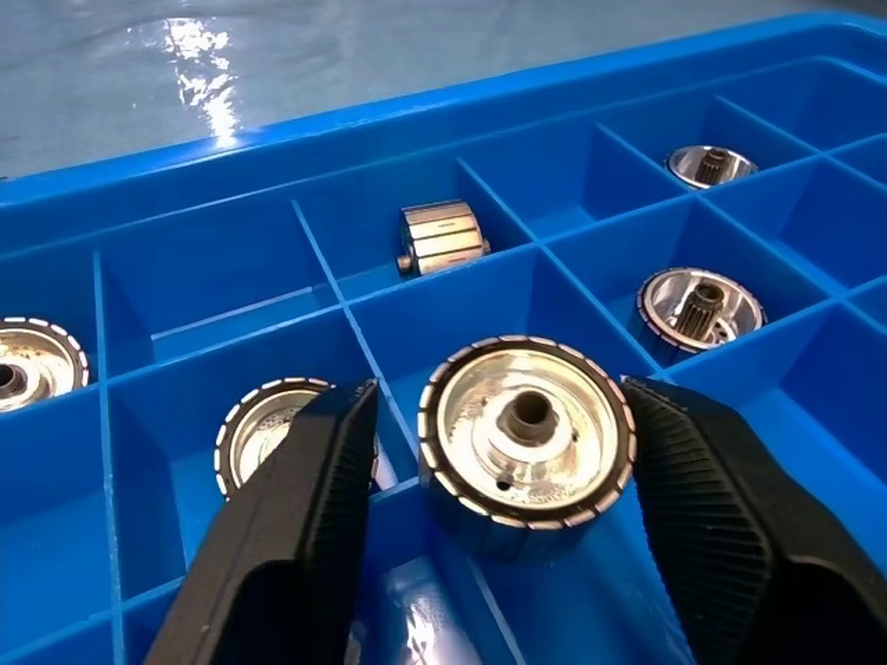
In centimeters, what is the displacement from the camera's optical center to the metal roller? Use the axes x right, y down, z forward. -> (1.5, 1.9, 9.0)
